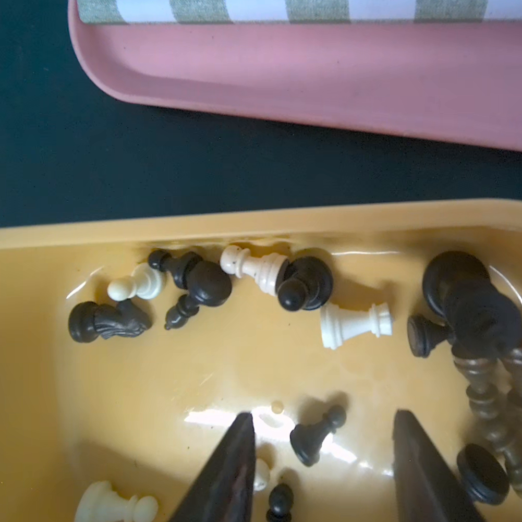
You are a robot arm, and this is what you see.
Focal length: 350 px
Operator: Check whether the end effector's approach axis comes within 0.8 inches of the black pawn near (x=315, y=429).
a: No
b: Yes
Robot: a
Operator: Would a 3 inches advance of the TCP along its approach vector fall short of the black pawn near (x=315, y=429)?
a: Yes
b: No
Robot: b
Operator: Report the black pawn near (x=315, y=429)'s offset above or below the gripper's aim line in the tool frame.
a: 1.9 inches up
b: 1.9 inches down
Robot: b
